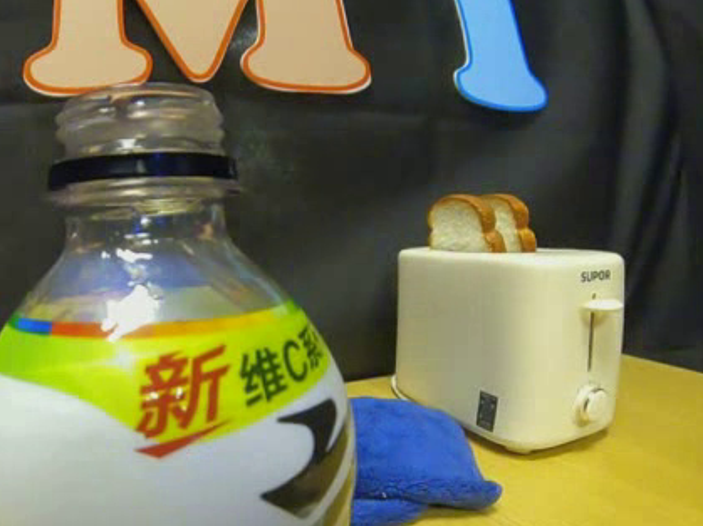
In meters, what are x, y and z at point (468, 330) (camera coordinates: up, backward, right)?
(-0.065, -0.465, 0.106)

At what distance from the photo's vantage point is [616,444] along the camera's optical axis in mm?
423

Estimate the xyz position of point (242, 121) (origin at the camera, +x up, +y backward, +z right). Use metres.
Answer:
(0.174, -0.550, -0.109)

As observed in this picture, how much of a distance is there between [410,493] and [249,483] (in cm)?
29.2

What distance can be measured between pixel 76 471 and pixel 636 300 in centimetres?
94.7

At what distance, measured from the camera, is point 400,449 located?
35.2cm

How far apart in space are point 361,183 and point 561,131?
35.1cm

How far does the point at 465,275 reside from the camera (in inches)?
18.53

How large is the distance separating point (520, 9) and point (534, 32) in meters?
0.04

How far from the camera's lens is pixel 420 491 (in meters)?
0.32

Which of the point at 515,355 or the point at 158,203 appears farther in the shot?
the point at 515,355

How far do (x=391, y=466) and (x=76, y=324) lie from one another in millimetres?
314

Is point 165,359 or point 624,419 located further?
point 624,419

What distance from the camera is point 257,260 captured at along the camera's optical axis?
1.931 feet

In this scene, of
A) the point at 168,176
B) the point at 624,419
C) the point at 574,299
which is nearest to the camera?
the point at 168,176

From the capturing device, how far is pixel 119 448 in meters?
0.06

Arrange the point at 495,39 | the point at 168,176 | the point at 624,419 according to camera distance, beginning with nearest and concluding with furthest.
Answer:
the point at 168,176 < the point at 624,419 < the point at 495,39

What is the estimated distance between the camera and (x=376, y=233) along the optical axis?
0.65m

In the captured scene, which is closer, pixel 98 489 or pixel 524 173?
pixel 98 489

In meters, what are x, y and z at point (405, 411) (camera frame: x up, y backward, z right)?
(-0.133, -0.418, 0.048)

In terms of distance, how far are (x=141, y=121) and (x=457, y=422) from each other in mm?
462

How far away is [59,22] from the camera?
1.412ft

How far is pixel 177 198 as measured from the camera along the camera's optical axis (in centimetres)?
8.0
